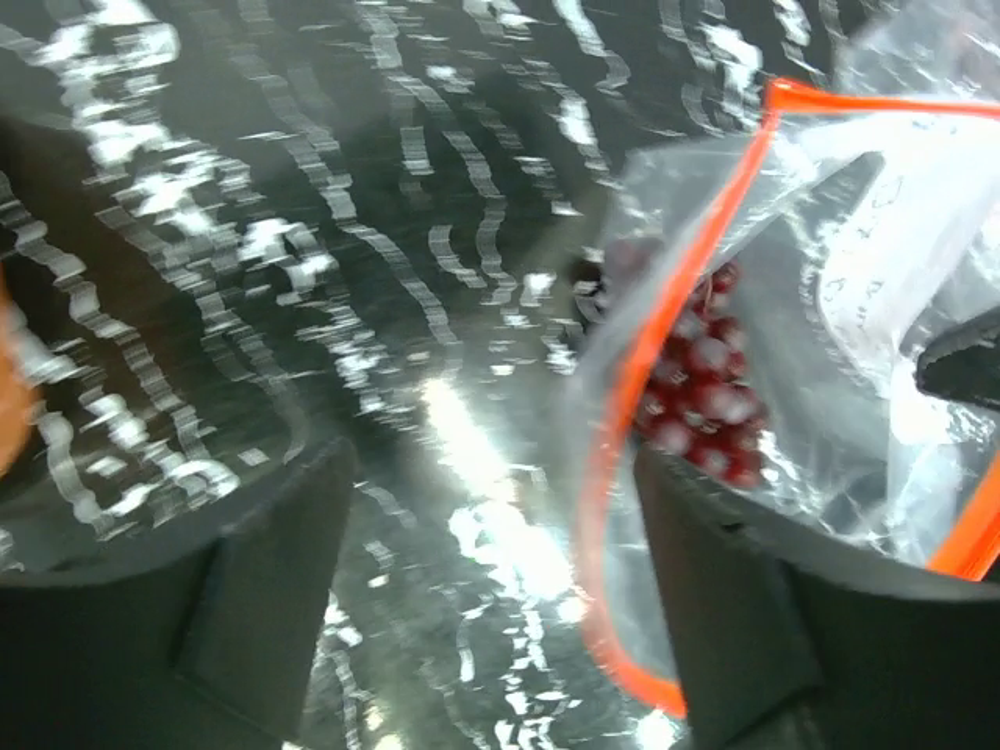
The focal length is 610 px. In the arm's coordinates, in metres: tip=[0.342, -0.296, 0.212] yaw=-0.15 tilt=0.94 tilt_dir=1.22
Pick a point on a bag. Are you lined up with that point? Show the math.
Bag: at (863, 449)
Spot straight below the gripper: (402, 431)
Gap right in the image ≈ 0.314 m
Gap up in the image ≈ -0.012 m
Image right, in the arm's axes = (cos(yaw), sin(yaw)) = (cos(-0.15), sin(-0.15)) = (0.989, -0.149)
Image up, in the arm's axes = (-sin(yaw), cos(yaw)) = (0.149, 0.989)
Move = gap right × image right + gap up × image up = 0.314 × (0.989, -0.149) + (-0.012) × (0.149, 0.989) = (0.309, -0.059) m
Goal = tip + move = (0.342, -0.296) + (0.309, -0.059) = (0.651, -0.355) m
Distance to move = √(0.309² + (-0.059)²) = 0.315 m
Lined up (within 0.02 m)? 0.315 ≥ 0.02, so no
